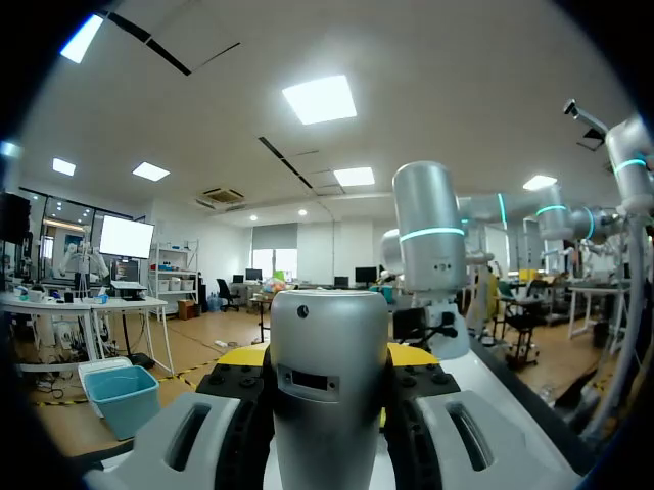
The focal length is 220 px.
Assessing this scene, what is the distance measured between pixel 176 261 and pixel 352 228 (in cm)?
437.0

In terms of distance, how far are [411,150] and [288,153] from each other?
1668mm

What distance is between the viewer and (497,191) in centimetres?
334.4

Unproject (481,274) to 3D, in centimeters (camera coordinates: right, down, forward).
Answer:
(164.9, 23.5, 196.7)

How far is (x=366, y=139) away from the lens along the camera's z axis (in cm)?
238.6

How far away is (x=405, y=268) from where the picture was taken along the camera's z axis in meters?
0.29

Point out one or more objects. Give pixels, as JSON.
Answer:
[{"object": "probe", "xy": [327, 388]}]

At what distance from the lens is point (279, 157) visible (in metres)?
2.76

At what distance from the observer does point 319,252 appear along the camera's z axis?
18.118 feet

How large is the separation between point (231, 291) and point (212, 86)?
5.18 meters

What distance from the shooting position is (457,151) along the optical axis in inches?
94.40

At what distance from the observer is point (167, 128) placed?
1643 mm

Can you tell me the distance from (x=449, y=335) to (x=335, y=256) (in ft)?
17.11

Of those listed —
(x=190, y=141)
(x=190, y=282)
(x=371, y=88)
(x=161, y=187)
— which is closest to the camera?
(x=371, y=88)

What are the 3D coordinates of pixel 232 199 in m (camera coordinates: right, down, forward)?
(-2.136, -1.144, 4.197)

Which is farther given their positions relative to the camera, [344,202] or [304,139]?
[344,202]

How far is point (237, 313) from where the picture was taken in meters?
4.67

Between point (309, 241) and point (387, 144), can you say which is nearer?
point (387, 144)
